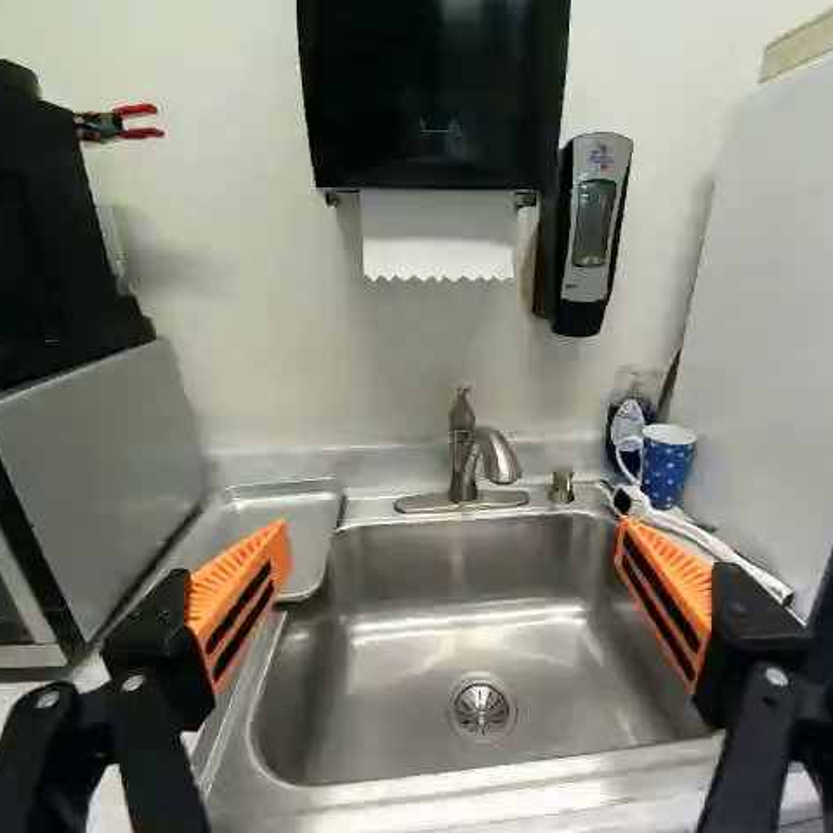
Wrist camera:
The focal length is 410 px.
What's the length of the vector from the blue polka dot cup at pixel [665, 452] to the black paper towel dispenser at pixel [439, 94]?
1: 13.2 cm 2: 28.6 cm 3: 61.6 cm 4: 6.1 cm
3
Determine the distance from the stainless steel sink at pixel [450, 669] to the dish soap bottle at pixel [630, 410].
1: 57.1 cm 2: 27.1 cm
1
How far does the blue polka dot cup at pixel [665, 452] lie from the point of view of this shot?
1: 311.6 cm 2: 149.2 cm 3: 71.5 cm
3
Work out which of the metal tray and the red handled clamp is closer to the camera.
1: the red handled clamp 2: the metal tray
1
